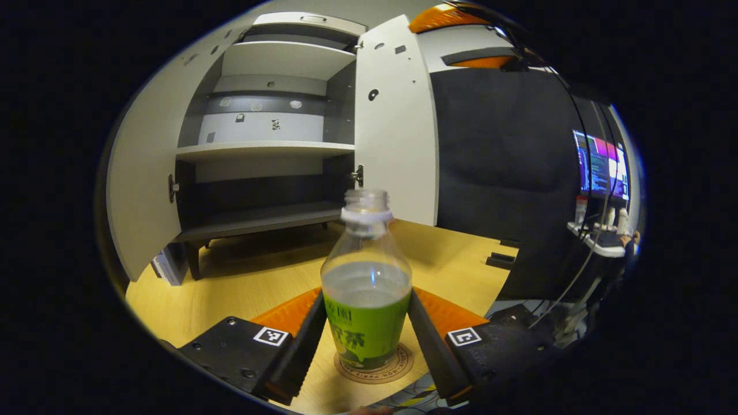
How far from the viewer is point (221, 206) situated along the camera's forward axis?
479 mm

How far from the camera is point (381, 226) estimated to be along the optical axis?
10.9cm

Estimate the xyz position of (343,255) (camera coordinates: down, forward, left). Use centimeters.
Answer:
(3.0, 10.5, 1.4)

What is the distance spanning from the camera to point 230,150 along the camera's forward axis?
0.303 metres

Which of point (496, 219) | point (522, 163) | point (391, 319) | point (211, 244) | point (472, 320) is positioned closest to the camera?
point (472, 320)

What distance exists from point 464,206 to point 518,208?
0.410 meters

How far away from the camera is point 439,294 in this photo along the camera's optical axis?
30.4cm

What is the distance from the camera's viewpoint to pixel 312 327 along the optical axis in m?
0.086

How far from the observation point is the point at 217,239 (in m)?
0.541

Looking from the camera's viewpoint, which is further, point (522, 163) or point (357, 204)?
point (522, 163)

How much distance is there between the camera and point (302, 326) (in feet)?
0.261

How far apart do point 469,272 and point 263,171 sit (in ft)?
2.344

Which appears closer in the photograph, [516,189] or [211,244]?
[211,244]

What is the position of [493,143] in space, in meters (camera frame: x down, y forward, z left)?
(-0.502, 0.937, -0.835)

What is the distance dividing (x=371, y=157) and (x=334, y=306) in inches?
15.81

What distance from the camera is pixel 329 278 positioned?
0.103 meters

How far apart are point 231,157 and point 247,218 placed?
0.700 feet

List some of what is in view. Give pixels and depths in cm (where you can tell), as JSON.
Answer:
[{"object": "bottle", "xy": [366, 300], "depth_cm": 9.4}, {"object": "pale wooden tabletop", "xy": [242, 282], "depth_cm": 31.5}, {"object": "lit screen", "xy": [599, 164]}, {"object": "coaster", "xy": [378, 377]}]
